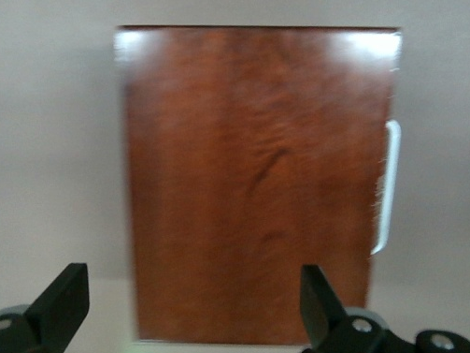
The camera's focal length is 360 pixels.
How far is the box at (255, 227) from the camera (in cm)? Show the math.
Physical size ≈ 33.9 cm
Opposite edges: (254, 344), (258, 26)
Size in the image = √((258 − 254)² + (344 − 26)²) = 318 px
Depth = focal length × physical size ÷ size in the image = 360 × 33.9 ÷ 318 = 38.4 cm
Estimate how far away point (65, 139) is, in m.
0.58
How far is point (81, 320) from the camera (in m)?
0.15
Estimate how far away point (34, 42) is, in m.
0.54
